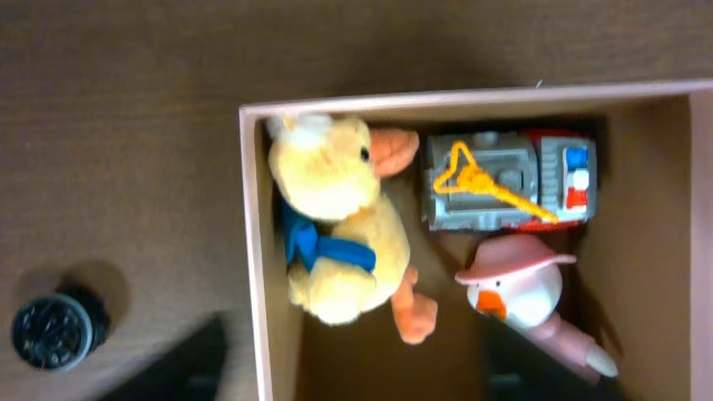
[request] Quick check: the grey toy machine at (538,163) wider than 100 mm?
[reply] no
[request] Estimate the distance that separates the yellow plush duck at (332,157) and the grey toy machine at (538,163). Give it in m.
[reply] 0.100 m
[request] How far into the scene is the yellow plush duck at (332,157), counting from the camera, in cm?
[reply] 15.2 cm
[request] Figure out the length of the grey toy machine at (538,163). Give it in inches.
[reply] 3.2 in
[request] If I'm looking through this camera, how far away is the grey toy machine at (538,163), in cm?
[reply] 17.3 cm
